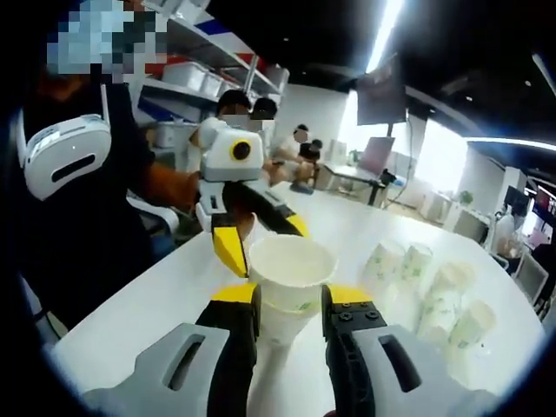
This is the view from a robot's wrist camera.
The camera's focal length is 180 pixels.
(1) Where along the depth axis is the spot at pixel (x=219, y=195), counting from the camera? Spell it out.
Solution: Twenty centimetres
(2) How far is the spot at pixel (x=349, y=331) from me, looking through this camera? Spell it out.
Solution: Six centimetres
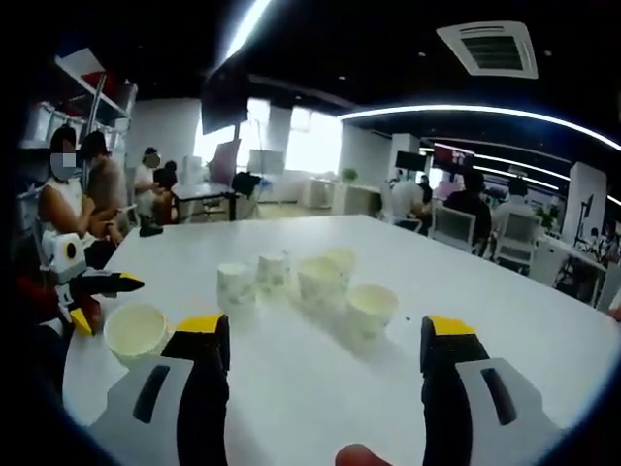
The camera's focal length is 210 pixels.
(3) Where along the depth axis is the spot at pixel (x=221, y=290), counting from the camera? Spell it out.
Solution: Twenty-seven centimetres
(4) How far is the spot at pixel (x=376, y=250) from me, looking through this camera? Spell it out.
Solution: Sixty-six centimetres
